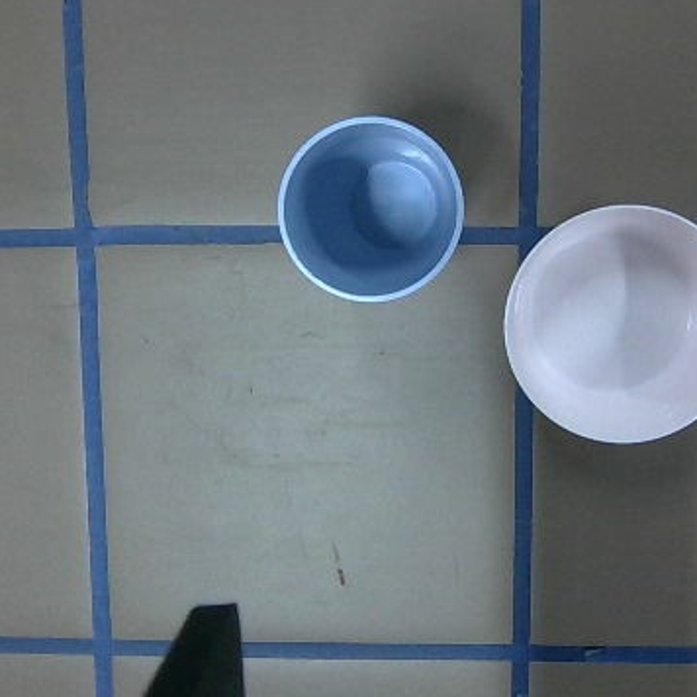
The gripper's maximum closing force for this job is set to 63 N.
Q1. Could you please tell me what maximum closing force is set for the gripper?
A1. 63 N

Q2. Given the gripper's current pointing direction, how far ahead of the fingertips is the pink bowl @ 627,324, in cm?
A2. Approximately 33.0cm

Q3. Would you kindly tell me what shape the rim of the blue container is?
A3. The rim of the blue container is round.

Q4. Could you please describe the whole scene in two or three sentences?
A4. Seen from above, a blue cup and a pale pinkish-white bowl sit on a flat grey-beige surface marked into a grid with strips of blue tape. The bowl is cut off by the right edge of the photo, and a dark pointed shape, probably part of the gripper, pokes in at the bottom. Both containers appear to be empty.

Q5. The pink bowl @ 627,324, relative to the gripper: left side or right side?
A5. Right

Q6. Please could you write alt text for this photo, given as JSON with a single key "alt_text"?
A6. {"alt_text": "Top-down view of a blue cup and a pale bowl on a grey-beige surface with a blue tape grid."}

